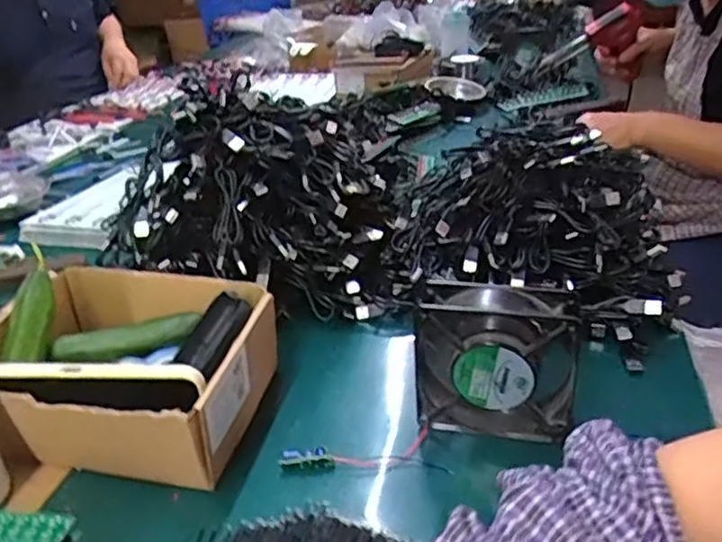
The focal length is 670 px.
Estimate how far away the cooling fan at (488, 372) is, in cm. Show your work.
Opposite edges: (414, 362), (577, 362)
Actual size ≈ 12.8 cm
Apparent size = 577 − 414 = 163 px
Depth = focal length × actual size / apparent size = 670 × 12.8 / 163 = 52.6 cm
